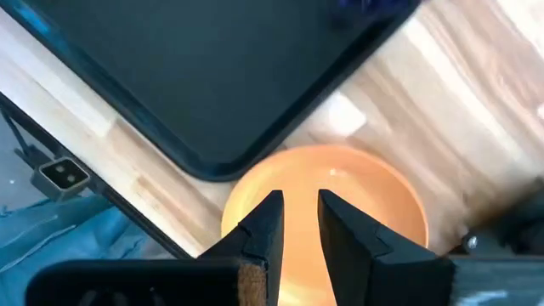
<question>What depth does the camera see point (172,46) at (inches)?</question>
<answer>approx. 12.5in</answer>
<question>What depth does the camera see point (311,28) at (inches)?</question>
<answer>approx. 11.6in</answer>
<question>In this picture, how far from the camera is point (176,89) (inches)?</question>
<answer>approx. 13.1in</answer>
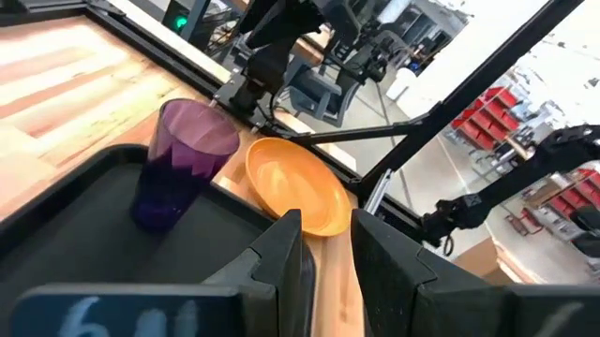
<question>What depth does the camera see point (421,42) at (inches)?</question>
<answer>approx. 200.0in</answer>
<question>What depth does the camera see point (204,156) at (inches)?</question>
<answer>approx. 12.2in</answer>
<question>In this picture, how far from the camera is point (422,162) (inches)?</question>
<answer>approx. 166.5in</answer>
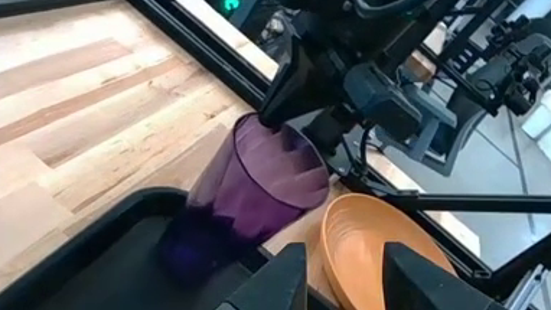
<question>What depth does the camera see point (511,296) at (inches)?</question>
<answer>approx. 25.9in</answer>
<question>What depth does the camera see point (10,293) at (inches)?</question>
<answer>approx. 12.8in</answer>
<question>In this picture, how far from the camera is point (215,62) (inches)?</question>
<answer>approx. 28.5in</answer>
